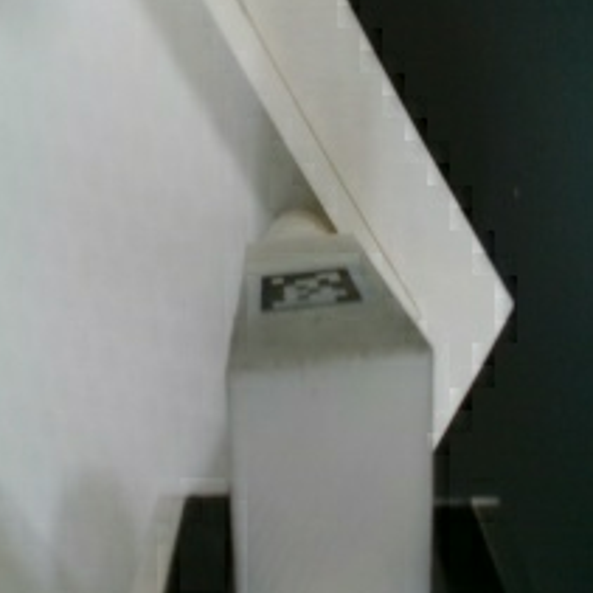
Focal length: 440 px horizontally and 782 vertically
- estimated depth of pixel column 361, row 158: 5.0 inches
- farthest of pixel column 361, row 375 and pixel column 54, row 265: Pixel column 54, row 265
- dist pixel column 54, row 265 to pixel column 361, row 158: 4.2 inches
